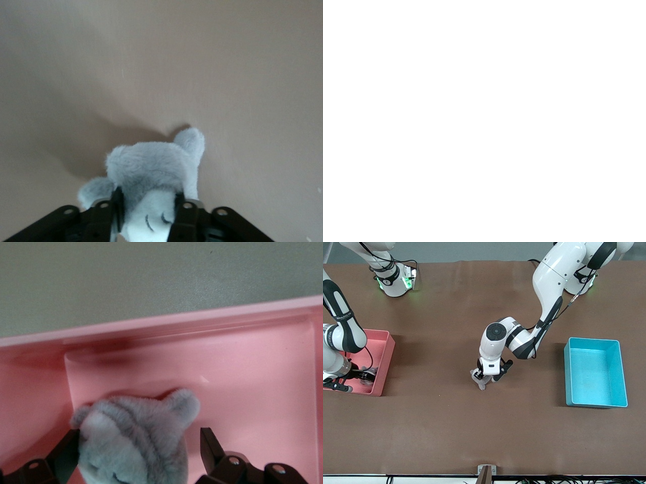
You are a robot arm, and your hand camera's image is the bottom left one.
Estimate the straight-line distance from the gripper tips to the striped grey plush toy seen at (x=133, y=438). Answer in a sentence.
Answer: The gap from the gripper tips to the striped grey plush toy seen at (x=133, y=438) is around 0.6 inches.
